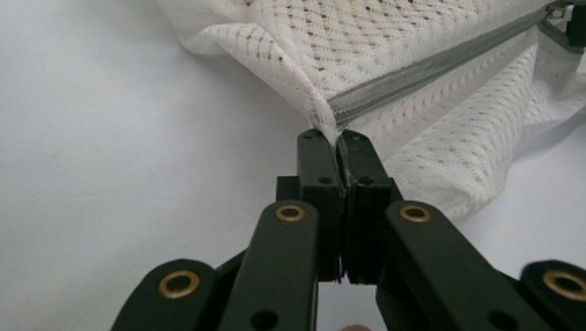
distance camera the point at (461,289)
In inches, please. Format: JSON

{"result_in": 2.0}

Estimate how far from the lens the point at (479,264) is. In inches, please. Format: JSON

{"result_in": 2.2}

What's the z-distance of the point at (273,168) from the camera? In inches, please. Format: JSON

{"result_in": 6.0}

In this picture, how far from the camera is the point at (501,46)? In inches, please. Format: JSON

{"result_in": 6.9}

Is the point at (475,131) further away from the camera than the point at (82,39)? Format: JSON

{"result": false}

Range to the point at (221,258)? In inches, please. Format: JSON

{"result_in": 4.9}

